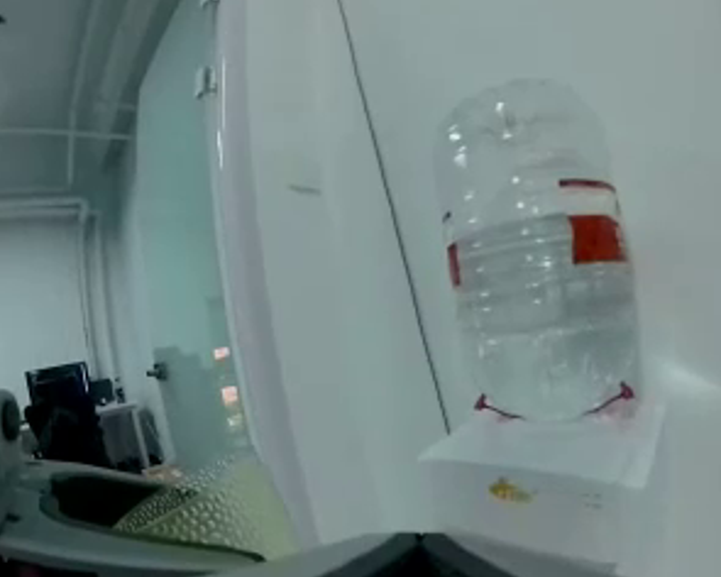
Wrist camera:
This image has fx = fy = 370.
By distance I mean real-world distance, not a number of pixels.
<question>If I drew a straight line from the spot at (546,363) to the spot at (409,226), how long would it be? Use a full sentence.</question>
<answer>Measured point to point, the spot at (546,363) and the spot at (409,226) are 497 mm apart.</answer>
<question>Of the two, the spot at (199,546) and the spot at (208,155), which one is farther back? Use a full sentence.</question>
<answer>When the spot at (199,546) and the spot at (208,155) are compared by camera distance, the farther is the spot at (208,155).</answer>
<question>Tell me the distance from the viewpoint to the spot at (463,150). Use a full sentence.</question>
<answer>In this image, the depth of the spot at (463,150) is roughly 483 mm.</answer>
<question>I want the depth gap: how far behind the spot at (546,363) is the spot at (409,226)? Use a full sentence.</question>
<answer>From the viewpoint, the spot at (409,226) is farther than the spot at (546,363) by approximately 427 mm.</answer>
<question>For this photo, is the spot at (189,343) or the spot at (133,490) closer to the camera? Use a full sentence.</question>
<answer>Comparing how far the spot at (189,343) and the spot at (133,490) are from the camera, the nearer is the spot at (133,490).</answer>
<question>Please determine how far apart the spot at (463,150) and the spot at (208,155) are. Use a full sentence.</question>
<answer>Measured point to point, the spot at (463,150) and the spot at (208,155) are 705 mm apart.</answer>
